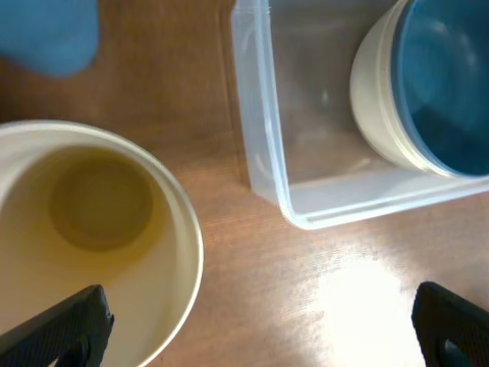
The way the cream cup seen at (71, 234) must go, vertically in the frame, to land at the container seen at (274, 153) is up.
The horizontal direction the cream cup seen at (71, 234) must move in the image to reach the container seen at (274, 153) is right.
